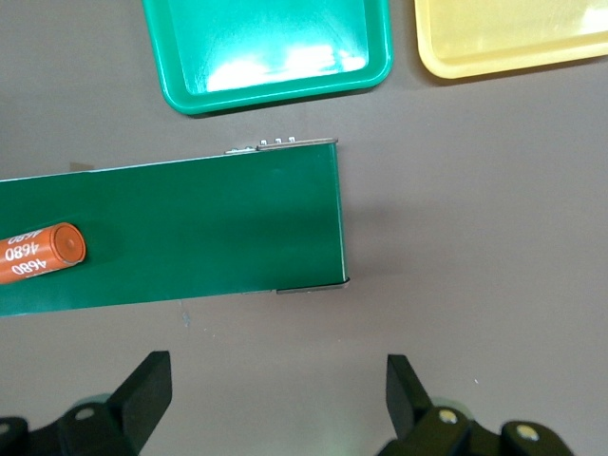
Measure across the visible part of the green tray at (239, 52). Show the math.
Actual size ~ 25.3 cm
Edges: (155, 57), (391, 57)
Apparent size = 391 - 155 = 236 px
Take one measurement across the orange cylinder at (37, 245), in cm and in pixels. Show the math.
Actual size ~ 4.3 cm
Edges: (34, 231), (45, 272)
Apparent size = sqrt((45 - 34)**2 + (272 - 231)**2) = 42 px
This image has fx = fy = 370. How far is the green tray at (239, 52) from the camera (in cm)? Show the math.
Depth = focal length * actual size / apparent size = 370 * 25.3 / 236 = 39.7 cm
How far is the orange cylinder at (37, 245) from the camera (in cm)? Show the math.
Depth = focal length * actual size / apparent size = 370 * 4.3 / 42 = 37.9 cm
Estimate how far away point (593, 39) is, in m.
0.395
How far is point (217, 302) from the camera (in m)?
0.486
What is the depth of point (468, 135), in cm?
43.2
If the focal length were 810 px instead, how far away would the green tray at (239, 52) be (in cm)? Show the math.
Depth = focal length * actual size / apparent size = 810 * 25.3 / 236 = 86.8 cm
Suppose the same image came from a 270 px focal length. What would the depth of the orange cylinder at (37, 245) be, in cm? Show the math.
Depth = focal length * actual size / apparent size = 270 * 4.3 / 42 = 27.6 cm
